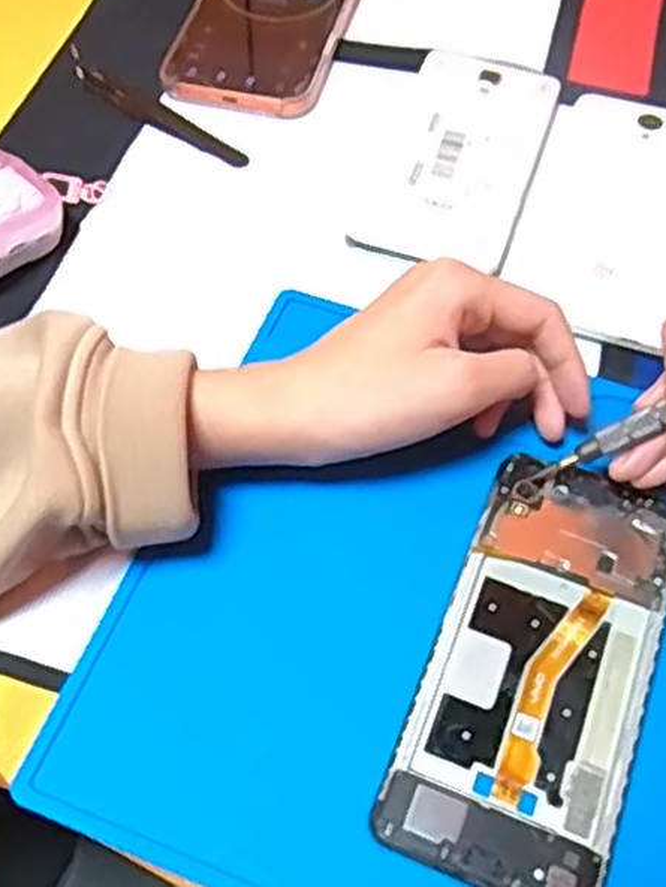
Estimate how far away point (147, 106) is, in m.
0.476
